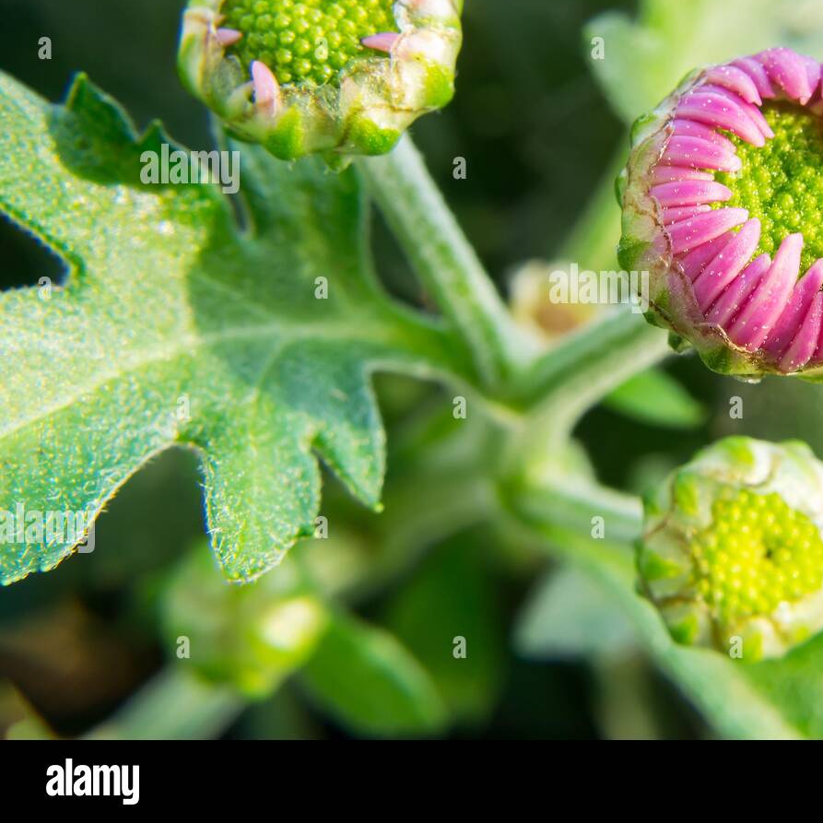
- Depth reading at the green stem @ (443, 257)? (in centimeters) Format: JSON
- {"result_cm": 10.3}
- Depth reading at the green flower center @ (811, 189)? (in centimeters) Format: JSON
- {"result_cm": 8.8}
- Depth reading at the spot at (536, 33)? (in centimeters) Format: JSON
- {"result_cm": 14.7}
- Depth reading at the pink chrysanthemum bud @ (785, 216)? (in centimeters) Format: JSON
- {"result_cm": 8.8}
